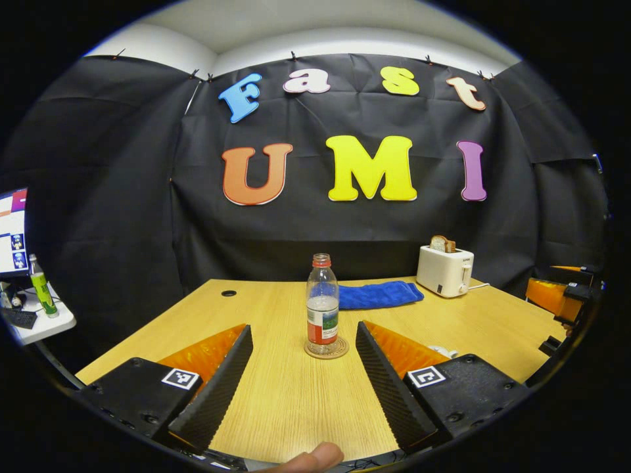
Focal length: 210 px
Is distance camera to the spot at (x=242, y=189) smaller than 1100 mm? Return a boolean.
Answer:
True
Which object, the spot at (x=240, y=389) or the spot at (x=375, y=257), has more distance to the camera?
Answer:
spot at (x=375, y=257)
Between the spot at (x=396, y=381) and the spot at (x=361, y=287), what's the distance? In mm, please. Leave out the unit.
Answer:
529
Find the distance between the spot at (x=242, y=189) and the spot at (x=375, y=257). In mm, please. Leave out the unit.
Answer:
551
